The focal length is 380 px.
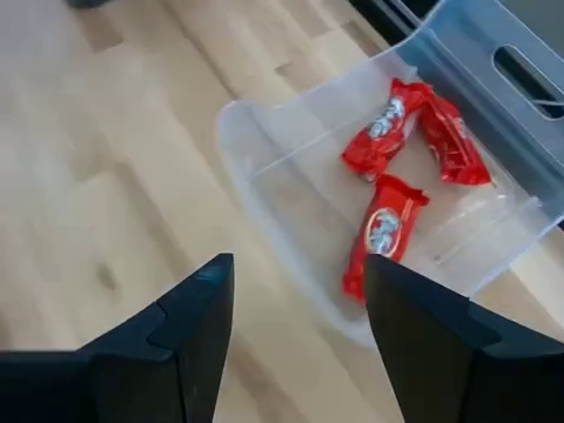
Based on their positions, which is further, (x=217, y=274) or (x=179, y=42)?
(x=179, y=42)

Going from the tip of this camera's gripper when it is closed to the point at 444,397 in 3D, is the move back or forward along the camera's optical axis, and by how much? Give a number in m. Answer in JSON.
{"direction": "back", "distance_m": 0.041}

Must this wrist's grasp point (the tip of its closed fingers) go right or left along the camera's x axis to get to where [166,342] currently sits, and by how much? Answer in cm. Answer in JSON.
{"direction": "left", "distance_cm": 2.6}

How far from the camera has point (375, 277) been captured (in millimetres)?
97

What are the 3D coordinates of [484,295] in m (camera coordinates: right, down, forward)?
(0.131, 0.054, 0.246)

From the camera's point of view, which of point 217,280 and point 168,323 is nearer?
point 168,323

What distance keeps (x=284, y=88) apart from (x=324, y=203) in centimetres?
9.8

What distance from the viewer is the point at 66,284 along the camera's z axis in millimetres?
226

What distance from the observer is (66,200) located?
244mm

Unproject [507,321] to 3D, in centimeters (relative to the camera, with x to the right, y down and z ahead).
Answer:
(4.0, 2.0, 6.8)

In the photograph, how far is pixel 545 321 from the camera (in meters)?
0.243

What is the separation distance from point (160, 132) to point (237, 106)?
2.35 inches

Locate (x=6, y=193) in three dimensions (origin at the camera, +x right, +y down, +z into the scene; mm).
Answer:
(-182, -12, 243)

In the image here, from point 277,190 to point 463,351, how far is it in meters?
0.203

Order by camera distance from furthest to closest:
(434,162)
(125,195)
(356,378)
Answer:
(434,162), (125,195), (356,378)

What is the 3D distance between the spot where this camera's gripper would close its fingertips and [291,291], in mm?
131

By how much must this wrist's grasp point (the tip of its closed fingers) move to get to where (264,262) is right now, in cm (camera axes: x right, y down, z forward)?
(-1.9, 1.4, 13.2)

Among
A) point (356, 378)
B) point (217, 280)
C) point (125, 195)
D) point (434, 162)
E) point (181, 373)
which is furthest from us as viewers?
point (434, 162)

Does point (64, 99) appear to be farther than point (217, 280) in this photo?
Yes

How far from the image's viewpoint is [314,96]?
29.0 cm

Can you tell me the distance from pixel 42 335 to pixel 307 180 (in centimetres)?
18.9

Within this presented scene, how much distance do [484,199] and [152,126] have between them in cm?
24.2

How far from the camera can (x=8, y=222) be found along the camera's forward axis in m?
0.236

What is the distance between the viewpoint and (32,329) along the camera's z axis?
0.215 m

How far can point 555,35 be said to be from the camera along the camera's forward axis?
1.121 ft

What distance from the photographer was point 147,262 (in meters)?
0.235

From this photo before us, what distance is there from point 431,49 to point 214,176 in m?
0.174
